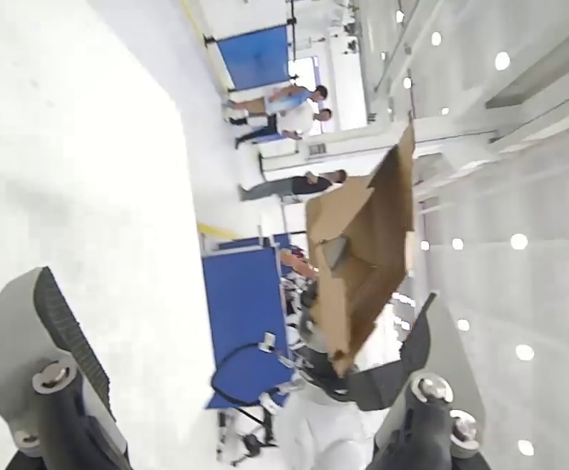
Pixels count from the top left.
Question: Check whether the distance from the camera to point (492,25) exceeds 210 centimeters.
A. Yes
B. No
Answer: A

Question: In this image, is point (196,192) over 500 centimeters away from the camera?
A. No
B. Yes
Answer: A

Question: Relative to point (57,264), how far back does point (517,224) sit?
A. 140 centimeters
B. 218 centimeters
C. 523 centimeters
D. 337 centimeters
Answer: C

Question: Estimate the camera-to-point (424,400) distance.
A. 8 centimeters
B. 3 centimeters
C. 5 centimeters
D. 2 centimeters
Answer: A

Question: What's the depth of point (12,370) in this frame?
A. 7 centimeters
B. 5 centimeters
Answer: A

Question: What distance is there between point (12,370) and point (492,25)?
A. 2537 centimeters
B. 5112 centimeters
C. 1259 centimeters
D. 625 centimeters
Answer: D

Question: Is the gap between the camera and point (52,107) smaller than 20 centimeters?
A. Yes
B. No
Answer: B

